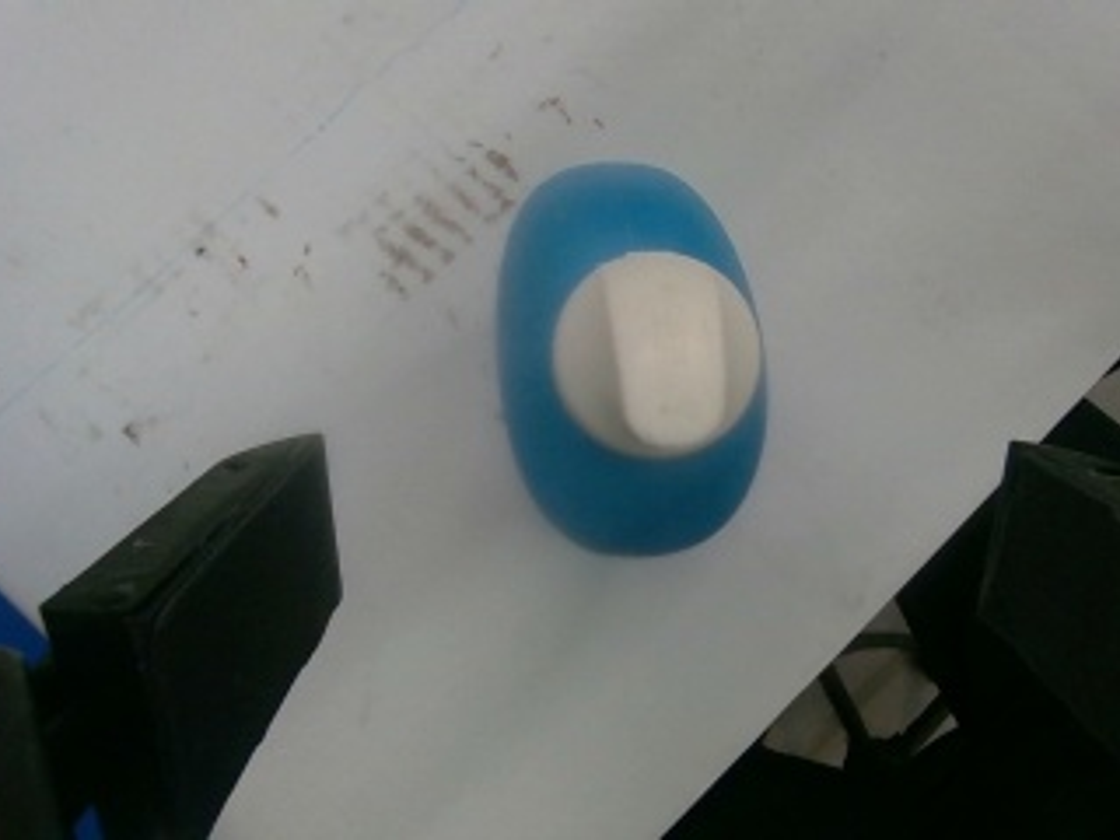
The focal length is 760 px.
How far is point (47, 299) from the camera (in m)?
0.294
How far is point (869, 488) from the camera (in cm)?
31.1
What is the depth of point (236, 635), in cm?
7.5
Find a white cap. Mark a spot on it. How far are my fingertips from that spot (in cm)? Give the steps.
Where the fingertips would meet: pixel (650, 464), depth: about 11.2 cm
White cap: pixel (656, 334), depth: about 10.9 cm
Forward = object depth - fingertip depth = 10.9 - 11.2 = -0.3 cm
Right of the fingertips: about 0.1 cm
Down from the fingertips: about -1.9 cm
Total distance = sqrt(forward^2 + right^2 + down^2) = sqrt((-0.3)^2 + 0.1^2 + (-1.9)^2) = 1.9 cm
